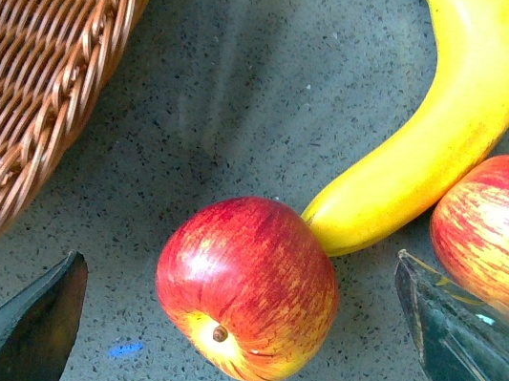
The straight-line distance between the gripper tips and the basket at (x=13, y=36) is 0.185 meters.
In the gripper frame, the vertical correction needed to align with the apple at (x=246, y=283) is 0.024 meters down.
From where the picture was taken, the apple at (x=246, y=283) is about 0.130 meters away.
The left/right displacement of the banana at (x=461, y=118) relative to the tool tip is 0.117 meters to the right.
The approach-axis offset between the TCP and the banana is 0.097 meters.
The TCP, moving up or down in the tool frame to center on the banana, needs to go 0.006 meters up.
